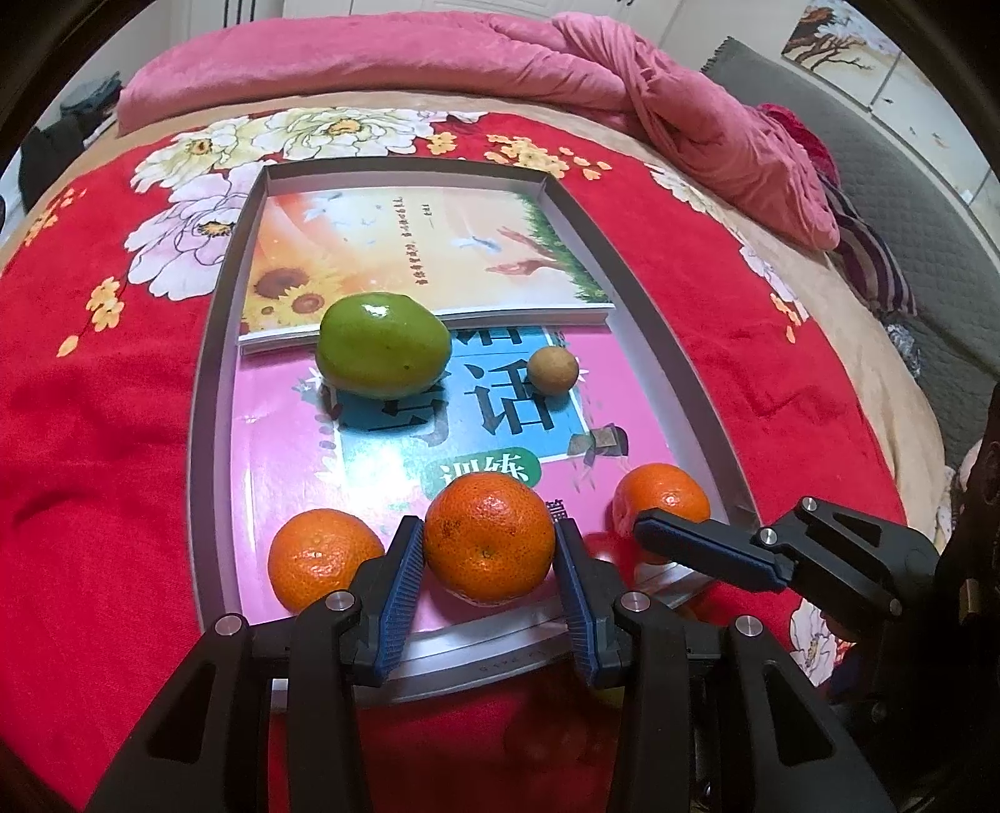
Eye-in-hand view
If some code reports x(the small brown fruit at <554, 371>) < x(the green fruit at <383, 348>) for this photo, which way across the image, left or right, does its x-axis run?
=> left
Which statement about distance from the camera is true: the small brown fruit at <554, 371> is nearer or the orange at <487, 529> is nearer?
=> the orange is nearer
Which statement about distance from the camera is false: the orange at <487, 529> is nearer or the small brown fruit at <554, 371> is nearer?
=> the small brown fruit is nearer
